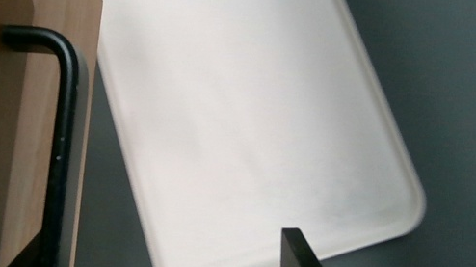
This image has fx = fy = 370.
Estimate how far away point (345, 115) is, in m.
0.389
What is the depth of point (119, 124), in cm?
40.9
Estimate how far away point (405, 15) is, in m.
0.400
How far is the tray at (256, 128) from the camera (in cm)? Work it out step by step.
Real span ≈ 28.0 cm
Edge pixels: (119, 134), (366, 57)
Span in the image = √((366 - 119)² + (134 - 57)²) = 259 px
Distance from the camera = focal length · real span / span in the image = 370 · 28.0 / 259 = 40.0 cm
